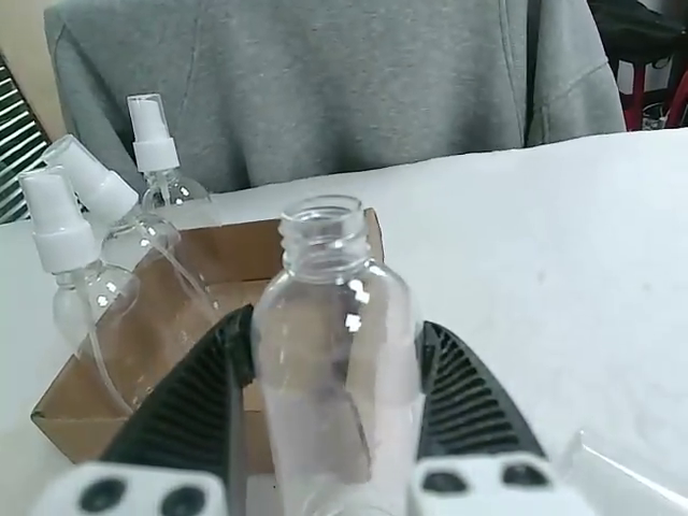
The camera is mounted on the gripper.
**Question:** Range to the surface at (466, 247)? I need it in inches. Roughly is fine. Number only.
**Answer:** 14

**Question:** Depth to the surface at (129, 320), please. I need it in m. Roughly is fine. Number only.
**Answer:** 0.23

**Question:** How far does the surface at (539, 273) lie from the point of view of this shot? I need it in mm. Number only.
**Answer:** 317

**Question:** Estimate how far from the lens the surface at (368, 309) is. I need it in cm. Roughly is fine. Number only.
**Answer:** 12

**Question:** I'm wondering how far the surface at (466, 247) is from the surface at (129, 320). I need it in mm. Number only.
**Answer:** 228

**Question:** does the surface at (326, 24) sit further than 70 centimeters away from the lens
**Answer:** No

